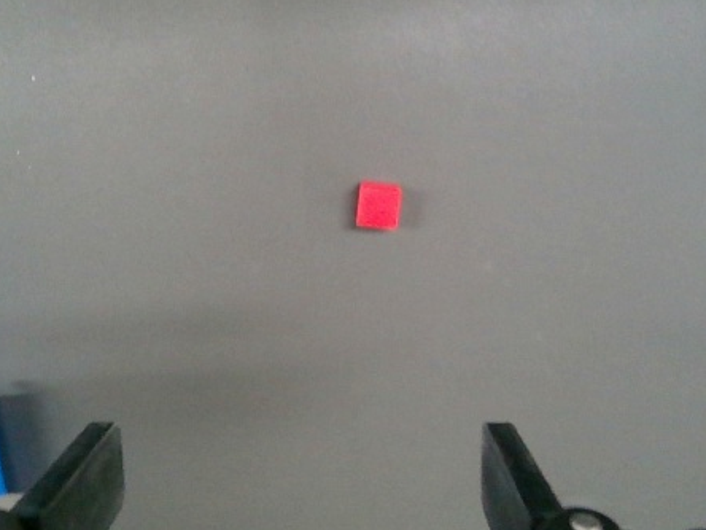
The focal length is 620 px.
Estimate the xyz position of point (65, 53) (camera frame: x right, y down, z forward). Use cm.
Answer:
(-26.1, -19.2, 53.6)

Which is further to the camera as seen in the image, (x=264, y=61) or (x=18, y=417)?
(x=18, y=417)

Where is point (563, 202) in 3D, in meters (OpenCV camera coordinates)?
(0.195, -0.058, 0.574)

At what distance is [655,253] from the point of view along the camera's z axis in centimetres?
58.5

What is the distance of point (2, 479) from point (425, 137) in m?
0.52

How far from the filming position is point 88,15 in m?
0.53

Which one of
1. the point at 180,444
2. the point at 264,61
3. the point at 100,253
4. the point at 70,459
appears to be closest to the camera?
the point at 70,459

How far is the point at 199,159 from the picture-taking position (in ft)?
1.83

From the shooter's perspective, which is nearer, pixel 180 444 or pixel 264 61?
pixel 264 61

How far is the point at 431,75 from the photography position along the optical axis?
1.796 ft

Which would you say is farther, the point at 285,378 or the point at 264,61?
the point at 285,378

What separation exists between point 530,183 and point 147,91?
0.36 meters

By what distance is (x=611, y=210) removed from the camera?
576mm

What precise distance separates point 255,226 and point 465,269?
0.20 metres

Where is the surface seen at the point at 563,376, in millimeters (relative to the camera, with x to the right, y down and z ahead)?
(204, 107, 610)

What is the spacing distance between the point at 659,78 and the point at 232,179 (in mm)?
396

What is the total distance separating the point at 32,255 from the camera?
22.67 inches

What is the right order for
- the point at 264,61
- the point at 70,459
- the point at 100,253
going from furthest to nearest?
the point at 100,253 → the point at 264,61 → the point at 70,459

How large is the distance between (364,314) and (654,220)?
0.28 meters

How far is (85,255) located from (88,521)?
0.49 m

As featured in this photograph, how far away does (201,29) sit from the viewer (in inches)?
21.04

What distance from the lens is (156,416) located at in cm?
61.3

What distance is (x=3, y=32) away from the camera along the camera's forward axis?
53.1 centimetres
